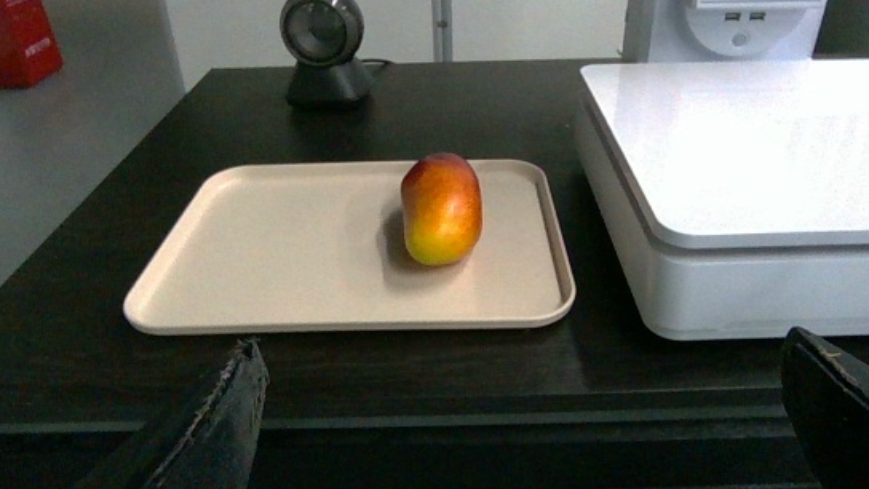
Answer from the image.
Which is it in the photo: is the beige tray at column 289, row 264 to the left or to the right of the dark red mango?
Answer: Left
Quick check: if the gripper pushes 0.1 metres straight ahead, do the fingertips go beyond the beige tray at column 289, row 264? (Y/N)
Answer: N
